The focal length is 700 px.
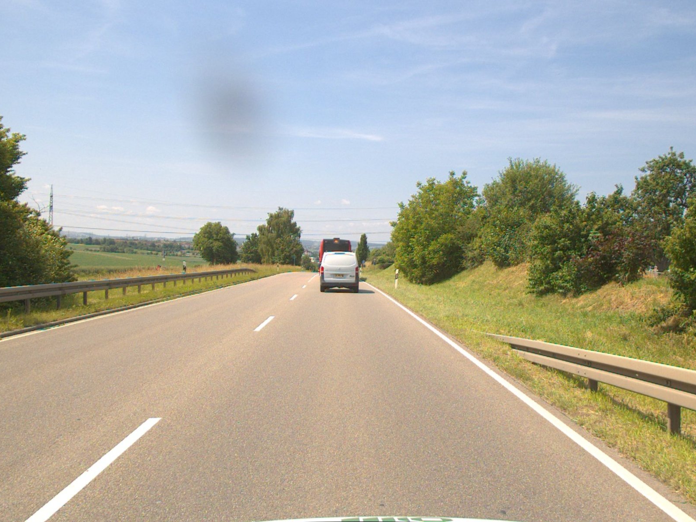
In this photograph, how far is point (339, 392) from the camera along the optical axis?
26.8 ft

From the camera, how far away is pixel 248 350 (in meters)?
11.6

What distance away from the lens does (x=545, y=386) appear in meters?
8.16

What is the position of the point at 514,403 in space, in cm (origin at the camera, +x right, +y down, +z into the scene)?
(179, 146, 753)

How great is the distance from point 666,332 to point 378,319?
683 centimetres

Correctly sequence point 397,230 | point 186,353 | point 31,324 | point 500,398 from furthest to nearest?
1. point 397,230
2. point 31,324
3. point 186,353
4. point 500,398

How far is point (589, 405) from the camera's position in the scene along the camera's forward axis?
721cm

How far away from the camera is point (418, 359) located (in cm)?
1076

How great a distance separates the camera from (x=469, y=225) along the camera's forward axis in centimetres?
4836

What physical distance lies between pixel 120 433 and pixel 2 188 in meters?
17.9

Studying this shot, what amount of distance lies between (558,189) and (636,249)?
98.0ft

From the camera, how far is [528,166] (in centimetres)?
5089

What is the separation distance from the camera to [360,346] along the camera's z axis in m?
12.3

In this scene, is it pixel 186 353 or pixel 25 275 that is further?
pixel 25 275

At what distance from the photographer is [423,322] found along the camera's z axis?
17.4m

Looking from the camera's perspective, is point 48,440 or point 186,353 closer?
point 48,440

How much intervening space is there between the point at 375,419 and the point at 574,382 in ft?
9.81

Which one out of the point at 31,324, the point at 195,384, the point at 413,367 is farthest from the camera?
the point at 31,324

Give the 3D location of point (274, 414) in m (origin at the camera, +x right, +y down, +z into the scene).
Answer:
(-0.72, 1.43, 6.89)

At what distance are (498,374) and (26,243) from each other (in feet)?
60.4

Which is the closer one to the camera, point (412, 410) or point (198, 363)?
point (412, 410)

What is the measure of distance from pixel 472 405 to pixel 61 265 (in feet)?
66.6

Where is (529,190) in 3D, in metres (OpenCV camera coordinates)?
(12.75, -4.74, 49.11)
